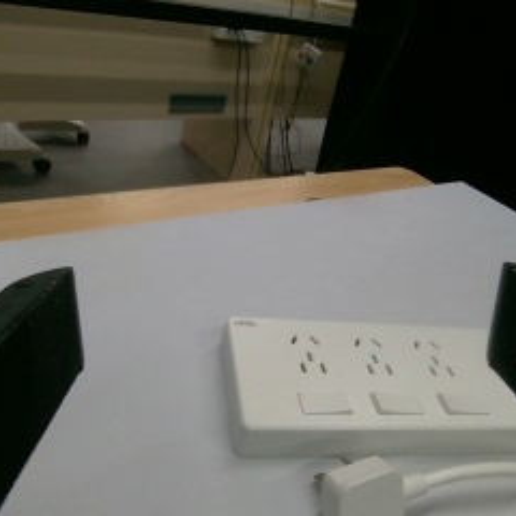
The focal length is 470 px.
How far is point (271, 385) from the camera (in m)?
0.264
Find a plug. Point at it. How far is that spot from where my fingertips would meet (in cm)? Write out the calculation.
Where the fingertips would meet: at (276, 289), depth ≈ 11.4 cm
Plug: at (362, 486), depth ≈ 21.0 cm
Forward = object depth - fingertip depth = 21.0 - 11.4 = 9.6 cm
Right of the fingertips ≈ 4.7 cm
Down from the fingertips ≈ 9.6 cm
Distance = √(forward² + right² + down²) = √(9.6² + 4.7² + 9.6²) = 14.4 cm
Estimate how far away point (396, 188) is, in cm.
66.6
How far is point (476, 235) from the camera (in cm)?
53.9
